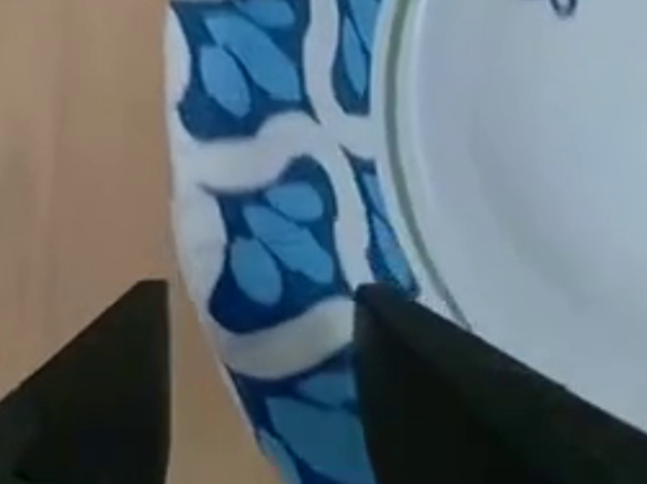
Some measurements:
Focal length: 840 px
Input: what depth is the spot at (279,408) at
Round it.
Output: 11 cm
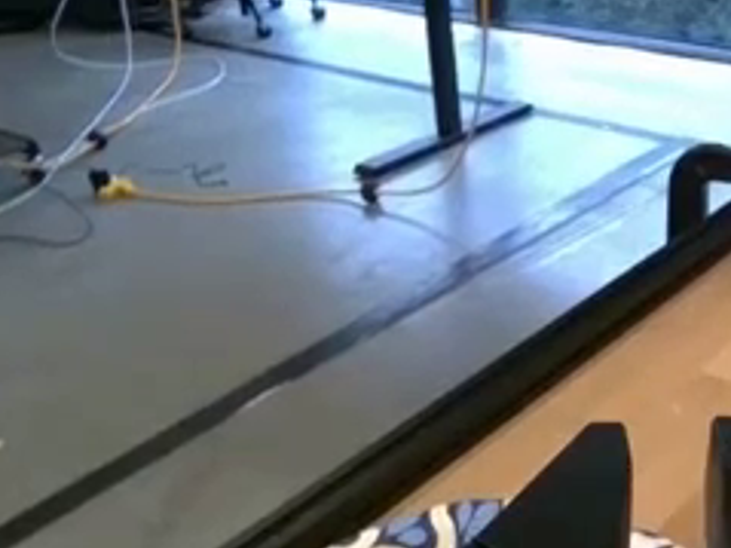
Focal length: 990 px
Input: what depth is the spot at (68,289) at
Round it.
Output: 264 cm
